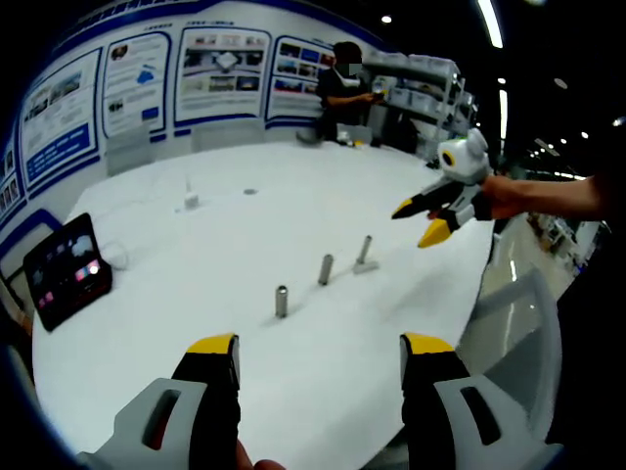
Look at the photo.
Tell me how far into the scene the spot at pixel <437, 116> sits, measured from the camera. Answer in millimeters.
about 1670 mm
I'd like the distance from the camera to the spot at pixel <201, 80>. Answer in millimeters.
about 1311 mm
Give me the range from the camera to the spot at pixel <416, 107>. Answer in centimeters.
about 193.3 cm
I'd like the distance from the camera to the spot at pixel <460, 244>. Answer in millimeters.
about 506 mm
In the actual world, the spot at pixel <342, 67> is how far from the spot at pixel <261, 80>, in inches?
about 38.3 in
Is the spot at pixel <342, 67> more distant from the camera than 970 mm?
yes
